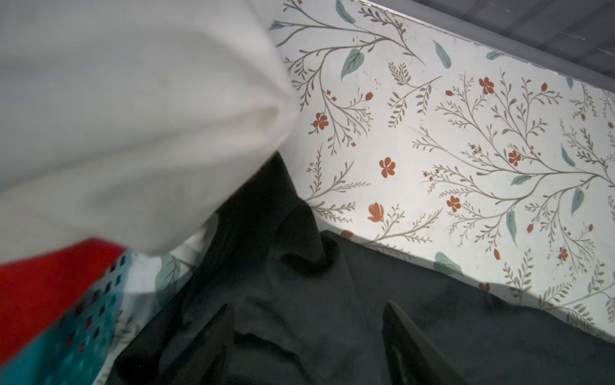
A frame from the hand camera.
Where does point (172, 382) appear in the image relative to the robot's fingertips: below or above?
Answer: Point (172, 382) appears below the robot's fingertips in the image.
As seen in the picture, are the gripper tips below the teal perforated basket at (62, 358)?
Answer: No.
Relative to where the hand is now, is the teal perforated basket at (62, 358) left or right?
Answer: Left, no doubt.
